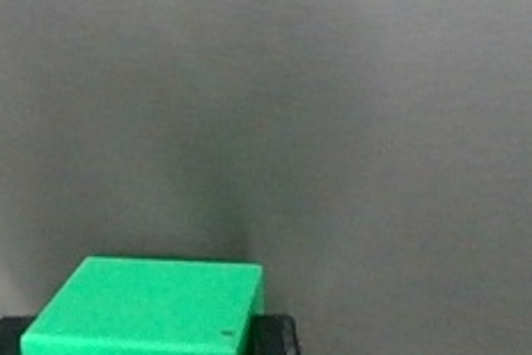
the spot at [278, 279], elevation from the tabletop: 0 millimeters.
